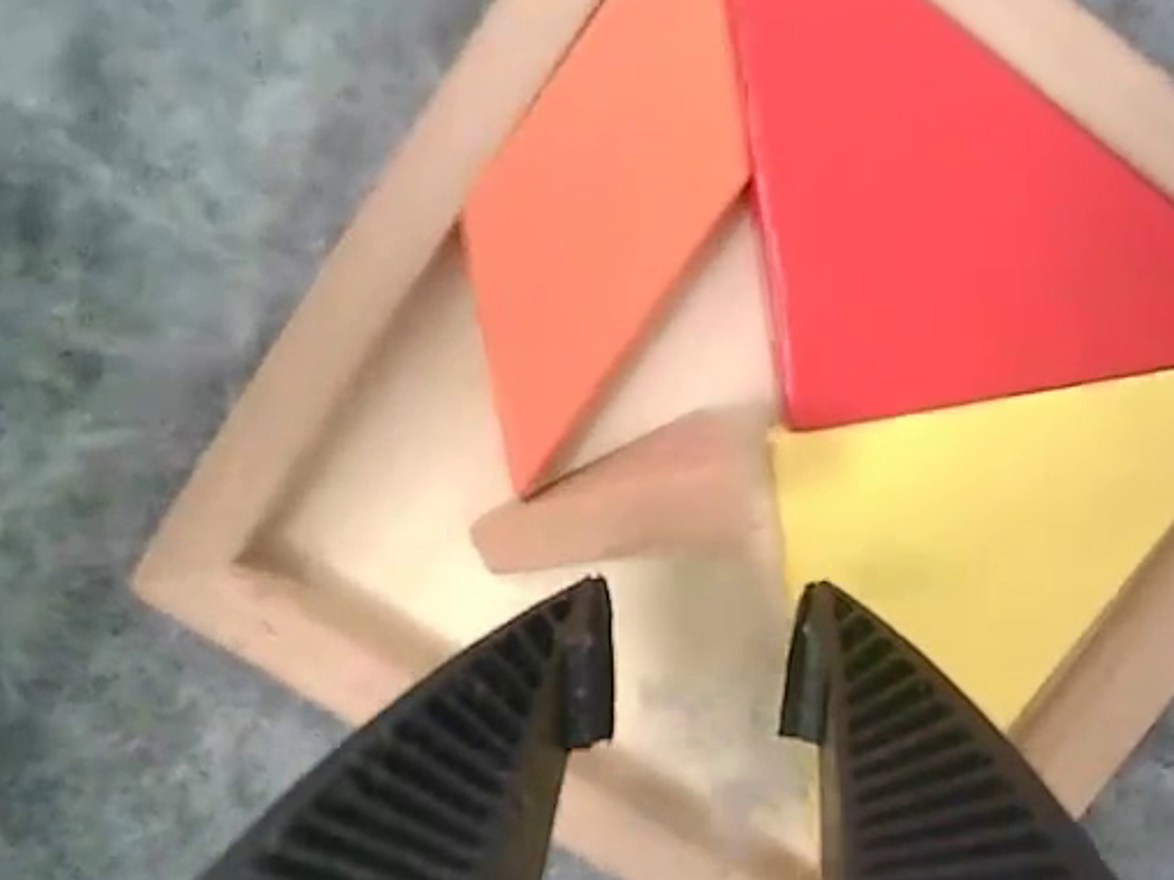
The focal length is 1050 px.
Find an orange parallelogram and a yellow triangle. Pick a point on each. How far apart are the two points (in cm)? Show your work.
Orange parallelogram: at (617, 244), depth ≈ 12.8 cm
Yellow triangle: at (1022, 522), depth ≈ 13.6 cm
Offset in the image plane ≈ 6.3 cm
Depth offset = 13.6 − 12.8 = 0.8 cm
Straight-line distance = √(offset in the image plane² + depth offset²) = √(6.3² + 0.8²) = 6.4 cm
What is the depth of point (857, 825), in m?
0.09
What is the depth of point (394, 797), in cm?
9.2
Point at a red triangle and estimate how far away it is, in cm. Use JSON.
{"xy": [973, 195], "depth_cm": 13.0}
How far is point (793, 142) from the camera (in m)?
0.13
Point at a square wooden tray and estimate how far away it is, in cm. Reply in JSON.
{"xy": [339, 394], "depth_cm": 13.6}
